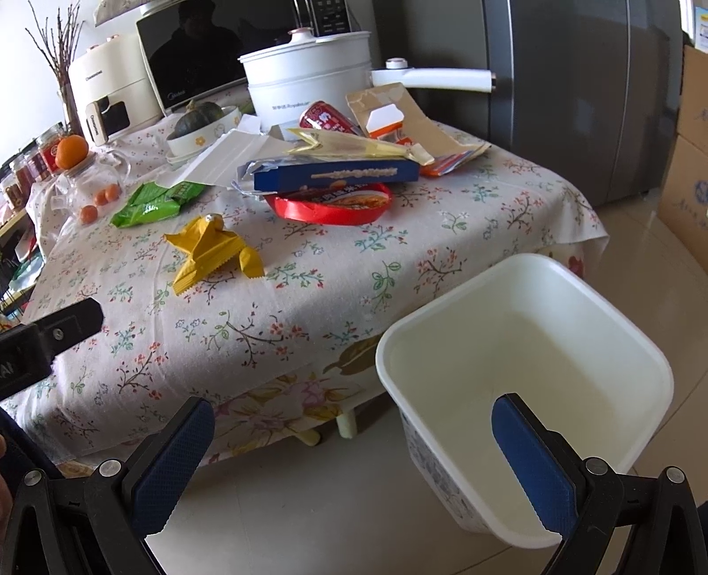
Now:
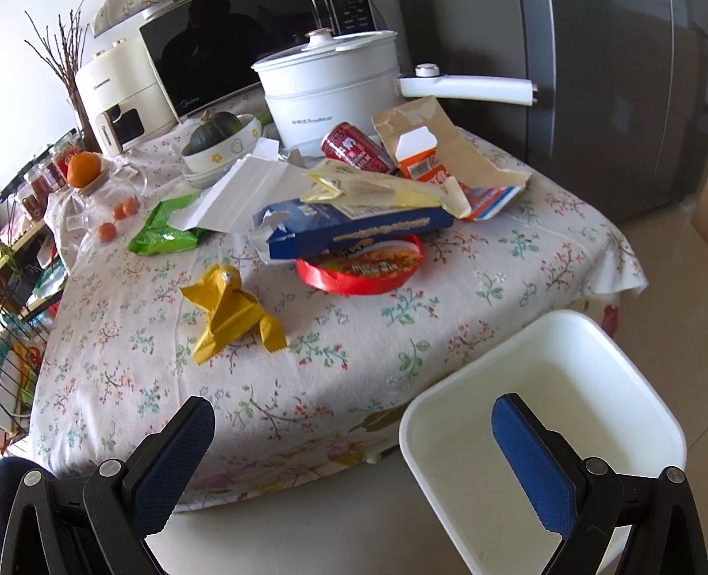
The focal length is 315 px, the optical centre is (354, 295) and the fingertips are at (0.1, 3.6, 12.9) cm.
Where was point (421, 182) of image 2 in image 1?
[389, 142]
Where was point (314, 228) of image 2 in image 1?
[295, 167]
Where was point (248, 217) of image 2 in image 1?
[232, 171]
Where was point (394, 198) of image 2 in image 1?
[365, 152]
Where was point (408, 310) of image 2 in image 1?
[379, 240]
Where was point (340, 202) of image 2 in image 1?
[317, 154]
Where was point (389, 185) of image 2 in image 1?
[360, 141]
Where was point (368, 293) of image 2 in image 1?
[342, 224]
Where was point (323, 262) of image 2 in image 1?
[301, 200]
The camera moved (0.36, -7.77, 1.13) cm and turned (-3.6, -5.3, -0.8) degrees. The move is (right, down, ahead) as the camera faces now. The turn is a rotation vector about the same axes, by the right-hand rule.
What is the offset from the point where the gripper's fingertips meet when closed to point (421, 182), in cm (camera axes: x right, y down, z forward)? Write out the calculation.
Same point in image 1: (389, 142)
Lens distortion: too large to triangulate
Estimated depth: about 29.2 cm
Right of the camera: about 6.6 cm
Down from the camera: about -11.2 cm
Offset = (right, down, depth) - fingertips = (6.6, -11.2, 29.2) - (0.1, 3.6, 12.9) = (6.5, -14.8, 16.3) cm
Between the fingers? no
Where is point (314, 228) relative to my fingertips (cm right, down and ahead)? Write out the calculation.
Same point in image 1: (295, 167)
Lens distortion: too large to triangulate
Estimated depth: about 24.8 cm
Right of the camera = (x - centre x) * depth / focal length = (314 - 354) * 24.8 / 315 = -3.1 cm
Down from the camera = (y - centre y) * depth / focal length = (228 - 295) * 24.8 / 315 = -5.3 cm
Offset = (right, down, depth) - fingertips = (-3.1, -5.3, 24.8) - (0.1, 3.6, 12.9) = (-3.2, -8.9, 11.9) cm
Between the fingers? no
